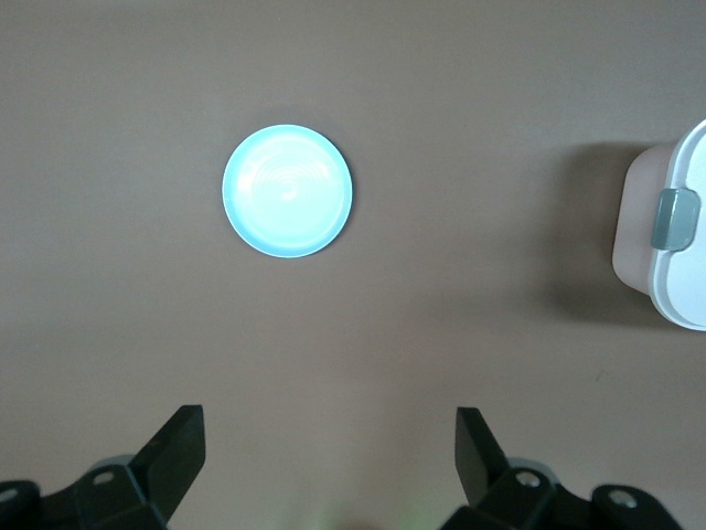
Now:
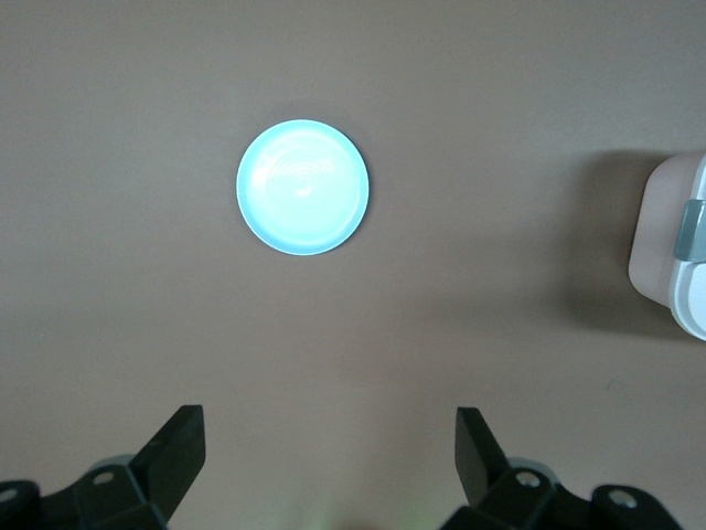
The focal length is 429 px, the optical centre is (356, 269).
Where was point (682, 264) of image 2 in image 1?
[659, 253]
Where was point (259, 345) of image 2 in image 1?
[251, 348]
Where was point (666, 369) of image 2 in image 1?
[655, 358]
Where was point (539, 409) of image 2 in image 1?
[531, 402]
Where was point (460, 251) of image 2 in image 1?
[445, 248]
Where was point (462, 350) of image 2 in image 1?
[452, 346]
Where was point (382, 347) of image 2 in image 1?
[372, 346]
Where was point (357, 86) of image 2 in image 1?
[338, 90]
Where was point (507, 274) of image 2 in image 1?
[493, 269]
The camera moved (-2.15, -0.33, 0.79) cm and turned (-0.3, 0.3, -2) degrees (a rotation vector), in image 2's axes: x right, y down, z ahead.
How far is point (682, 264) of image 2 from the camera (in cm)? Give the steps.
Match in image 1: (659, 253)
Lens distortion: small
Corrected for the turn = (659, 253) rotated by (0.3, -0.3, 2) degrees = (656, 261)
Shift in x = 656 - 682 = -26 px
Pixels from centre = 656 - 356 = 300 px
Depth = (focal length * move right - pixels from centre * move ahead) / shift = (429 * (-2.15) - 300 * 0.79) / (-26) = (-922.35 - 237) / (-26) = -1159.35 / (-26) = 44.6 cm
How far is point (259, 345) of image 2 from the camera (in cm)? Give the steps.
Match in image 1: (251, 348)
Lens distortion: small
Corrected for the turn = (251, 348) rotated by (0.3, -0.3, 2) degrees = (246, 342)
Shift in x = 246 - 259 = -13 px
Pixels from centre = 246 - 356 = -110 px
Depth = (focal length * move right - pixels from centre * move ahead) / shift = (429 * (-2.15) - (-110) * 0.79) / (-13) = (-922.35 - (-86.9)) / (-13) = -835.45 / (-13) = 64.3 cm
